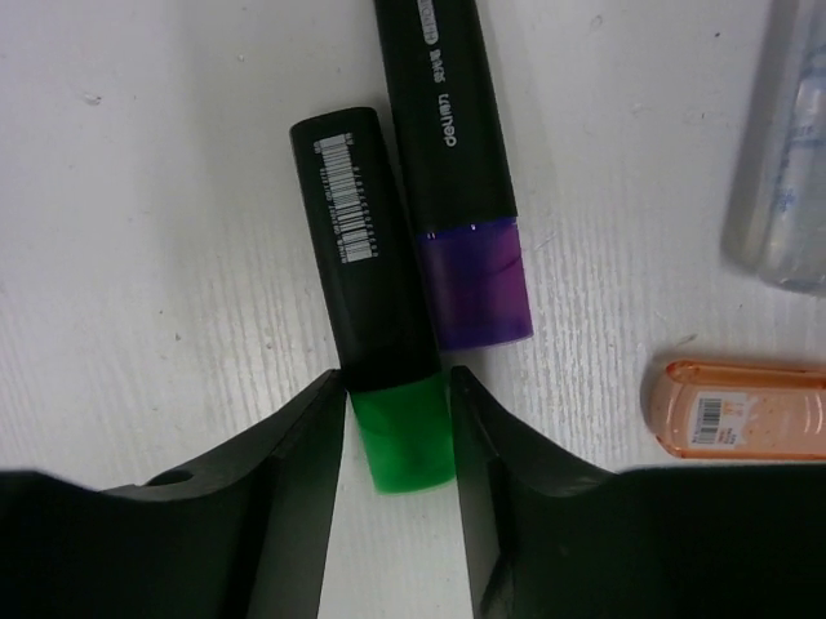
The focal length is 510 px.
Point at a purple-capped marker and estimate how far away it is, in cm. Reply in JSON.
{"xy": [452, 168], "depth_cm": 12.6}
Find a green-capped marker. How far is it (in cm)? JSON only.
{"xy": [369, 298], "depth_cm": 13.5}
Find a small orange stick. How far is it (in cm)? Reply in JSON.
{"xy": [742, 409], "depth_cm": 13.4}
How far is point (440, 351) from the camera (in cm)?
14.9
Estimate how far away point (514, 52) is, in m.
0.13
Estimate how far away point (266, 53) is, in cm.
13.7
